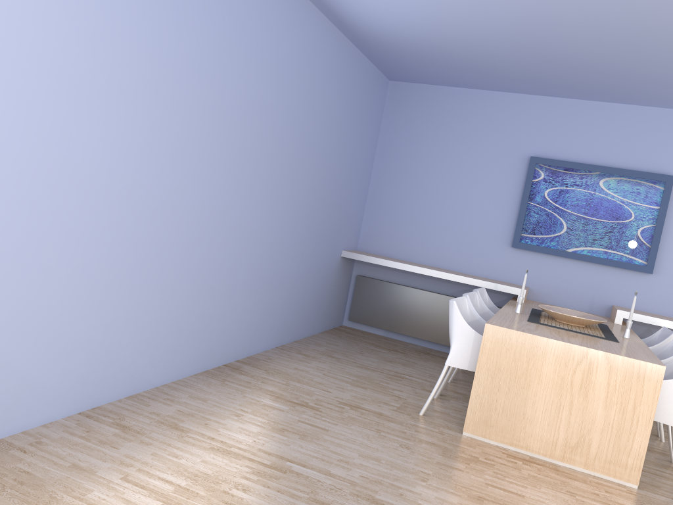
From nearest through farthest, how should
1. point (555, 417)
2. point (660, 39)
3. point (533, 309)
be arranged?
1. point (555, 417)
2. point (660, 39)
3. point (533, 309)

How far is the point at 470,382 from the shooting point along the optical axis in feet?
16.4

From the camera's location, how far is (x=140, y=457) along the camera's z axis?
2.57 meters

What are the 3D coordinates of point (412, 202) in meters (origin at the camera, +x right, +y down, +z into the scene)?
(0.80, -0.53, 6.16)

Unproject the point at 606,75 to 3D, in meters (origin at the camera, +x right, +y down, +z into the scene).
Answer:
(2.17, -1.42, 4.68)

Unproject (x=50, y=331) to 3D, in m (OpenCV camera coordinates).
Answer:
(-1.30, 0.36, 2.64)

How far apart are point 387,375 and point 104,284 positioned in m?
2.53

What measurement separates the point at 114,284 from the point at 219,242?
94cm

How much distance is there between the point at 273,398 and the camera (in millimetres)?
3655

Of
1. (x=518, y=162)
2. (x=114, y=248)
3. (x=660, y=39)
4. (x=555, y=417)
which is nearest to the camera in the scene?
(x=114, y=248)

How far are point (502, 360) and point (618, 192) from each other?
8.87 feet

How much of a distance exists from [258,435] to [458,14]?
3.01 metres

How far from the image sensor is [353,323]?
639cm

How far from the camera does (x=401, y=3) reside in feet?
13.1

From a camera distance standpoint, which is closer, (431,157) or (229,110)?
(229,110)

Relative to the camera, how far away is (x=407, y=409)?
394cm

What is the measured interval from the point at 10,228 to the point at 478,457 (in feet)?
8.71

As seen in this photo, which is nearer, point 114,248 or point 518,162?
point 114,248

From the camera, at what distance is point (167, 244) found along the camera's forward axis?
3.30 meters

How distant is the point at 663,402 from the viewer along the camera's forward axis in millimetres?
3389

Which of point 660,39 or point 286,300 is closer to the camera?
point 660,39

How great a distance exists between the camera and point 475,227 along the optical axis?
233 inches

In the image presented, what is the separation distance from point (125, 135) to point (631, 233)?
4522 millimetres
